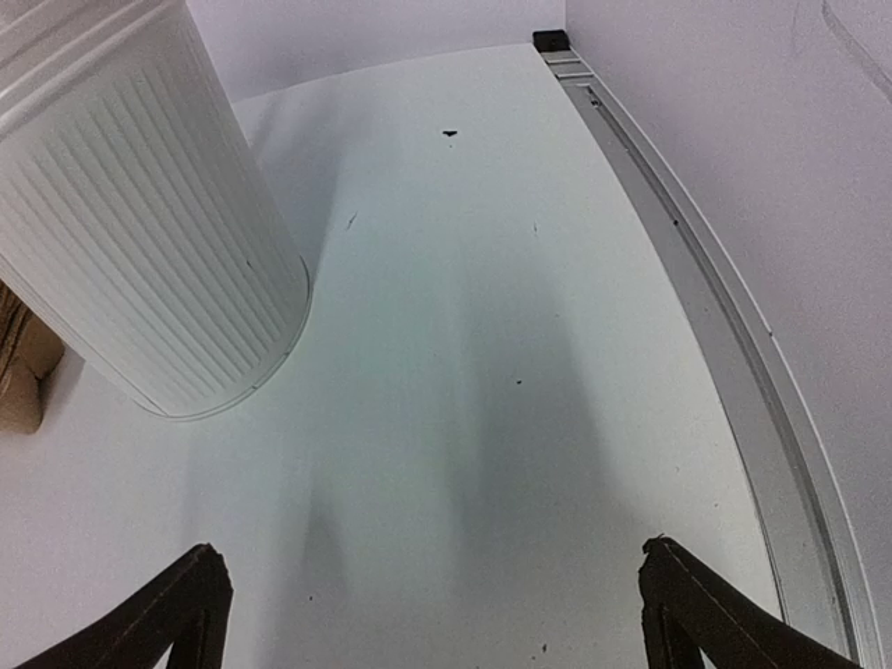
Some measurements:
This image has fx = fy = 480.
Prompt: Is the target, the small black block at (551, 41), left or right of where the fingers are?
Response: right

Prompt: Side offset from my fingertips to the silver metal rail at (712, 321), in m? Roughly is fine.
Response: right: 0.13 metres

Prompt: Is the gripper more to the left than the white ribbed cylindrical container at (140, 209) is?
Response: no

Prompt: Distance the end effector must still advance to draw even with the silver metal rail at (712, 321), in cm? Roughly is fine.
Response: 11 centimetres

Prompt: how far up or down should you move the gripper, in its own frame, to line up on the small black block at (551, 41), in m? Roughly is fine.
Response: up: 0.16 metres

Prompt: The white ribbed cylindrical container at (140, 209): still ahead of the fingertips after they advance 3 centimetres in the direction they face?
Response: yes

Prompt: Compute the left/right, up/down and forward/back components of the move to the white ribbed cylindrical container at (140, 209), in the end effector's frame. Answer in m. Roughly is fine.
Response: left: 0.08 metres, up: 0.07 metres, forward: 0.06 metres

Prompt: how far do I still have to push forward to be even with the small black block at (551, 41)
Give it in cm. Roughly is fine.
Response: 38 centimetres

